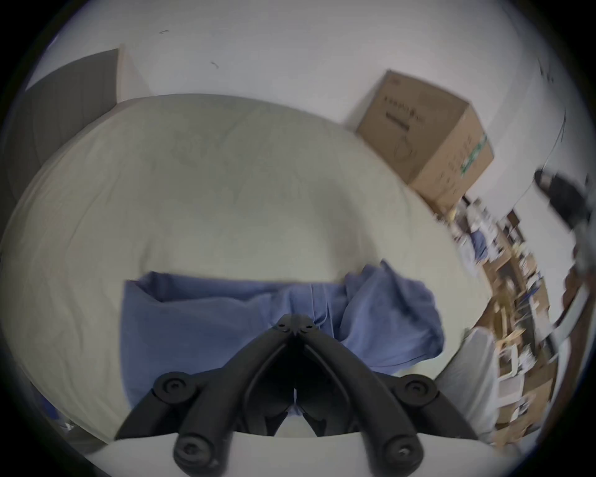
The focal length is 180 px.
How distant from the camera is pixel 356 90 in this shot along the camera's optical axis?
2.513 ft

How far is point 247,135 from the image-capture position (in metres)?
0.40

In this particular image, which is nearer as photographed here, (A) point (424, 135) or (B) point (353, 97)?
(A) point (424, 135)

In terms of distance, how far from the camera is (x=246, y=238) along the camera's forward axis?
0.22m

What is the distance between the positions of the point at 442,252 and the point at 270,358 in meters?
0.60

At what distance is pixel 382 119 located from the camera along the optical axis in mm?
773

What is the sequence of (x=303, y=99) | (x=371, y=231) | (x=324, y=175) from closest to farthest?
1. (x=371, y=231)
2. (x=324, y=175)
3. (x=303, y=99)

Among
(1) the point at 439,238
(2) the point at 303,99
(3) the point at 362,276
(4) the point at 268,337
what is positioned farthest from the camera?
(2) the point at 303,99

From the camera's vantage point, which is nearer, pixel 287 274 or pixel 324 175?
pixel 287 274

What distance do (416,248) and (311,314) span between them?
341mm

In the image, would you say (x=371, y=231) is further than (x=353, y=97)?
No

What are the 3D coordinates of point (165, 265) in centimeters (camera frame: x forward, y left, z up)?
(16.2, 15.0, -3.0)

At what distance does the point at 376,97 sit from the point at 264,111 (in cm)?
73.6

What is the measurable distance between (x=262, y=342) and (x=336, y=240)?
0.23m

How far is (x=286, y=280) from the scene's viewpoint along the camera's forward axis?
0.21 metres

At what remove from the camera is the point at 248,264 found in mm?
205

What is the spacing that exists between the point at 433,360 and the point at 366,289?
8.88 inches

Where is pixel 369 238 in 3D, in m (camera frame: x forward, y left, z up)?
(0.320, -0.136, 0.002)

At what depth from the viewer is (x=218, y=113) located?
1.485 feet

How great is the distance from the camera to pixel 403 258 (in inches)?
12.94

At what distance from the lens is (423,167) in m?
0.58

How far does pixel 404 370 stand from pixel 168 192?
1.454ft

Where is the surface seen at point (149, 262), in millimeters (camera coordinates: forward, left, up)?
(155, 171, -27)
